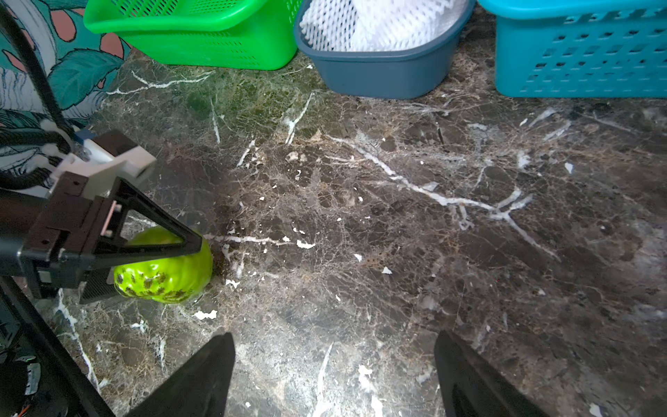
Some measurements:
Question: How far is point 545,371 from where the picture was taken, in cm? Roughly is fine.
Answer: 16 centimetres

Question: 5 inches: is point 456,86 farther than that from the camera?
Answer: yes

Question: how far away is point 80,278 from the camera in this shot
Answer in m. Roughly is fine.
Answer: 0.17 metres

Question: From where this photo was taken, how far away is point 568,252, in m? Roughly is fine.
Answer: 0.17 metres

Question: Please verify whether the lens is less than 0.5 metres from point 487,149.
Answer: yes

